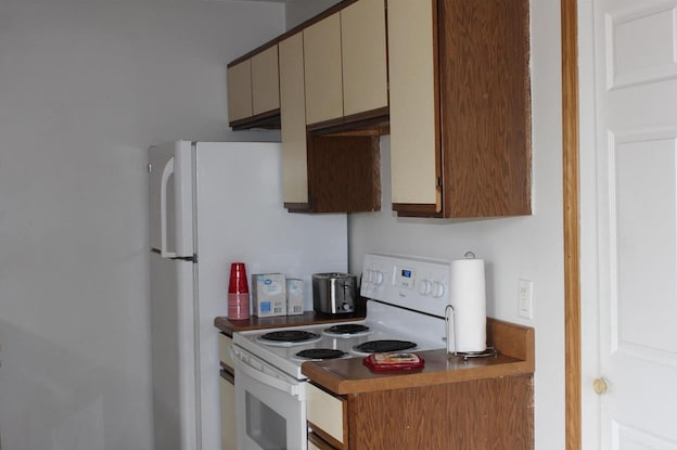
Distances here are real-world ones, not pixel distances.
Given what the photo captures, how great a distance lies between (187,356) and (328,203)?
901 mm

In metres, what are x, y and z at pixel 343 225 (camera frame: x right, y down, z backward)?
(0.02, 0.00, -3.77)

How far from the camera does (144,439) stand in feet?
13.9

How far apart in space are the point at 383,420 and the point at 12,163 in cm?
246

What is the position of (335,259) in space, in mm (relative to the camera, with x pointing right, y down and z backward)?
(-12, 157, -3760)

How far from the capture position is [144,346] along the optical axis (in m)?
4.22

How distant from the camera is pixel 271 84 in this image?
3.69m

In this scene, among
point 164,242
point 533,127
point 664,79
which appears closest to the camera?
point 664,79

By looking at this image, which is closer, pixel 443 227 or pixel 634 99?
pixel 634 99

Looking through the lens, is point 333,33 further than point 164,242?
No

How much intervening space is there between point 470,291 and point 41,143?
2.40m

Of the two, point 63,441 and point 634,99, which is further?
point 63,441

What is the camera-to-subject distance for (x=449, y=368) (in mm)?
2506

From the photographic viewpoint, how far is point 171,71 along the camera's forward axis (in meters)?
4.22

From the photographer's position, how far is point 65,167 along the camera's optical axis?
406cm

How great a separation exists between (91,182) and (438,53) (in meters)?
2.26

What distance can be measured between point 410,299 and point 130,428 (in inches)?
74.5

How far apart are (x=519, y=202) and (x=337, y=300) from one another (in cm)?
123

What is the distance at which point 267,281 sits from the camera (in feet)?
11.6

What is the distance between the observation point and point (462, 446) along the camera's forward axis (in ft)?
8.25

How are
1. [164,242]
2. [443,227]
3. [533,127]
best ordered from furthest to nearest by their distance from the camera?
[164,242]
[443,227]
[533,127]

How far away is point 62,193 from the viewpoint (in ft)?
13.3

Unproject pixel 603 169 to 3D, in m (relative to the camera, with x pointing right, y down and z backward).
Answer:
(0.73, -0.15, -2.30)
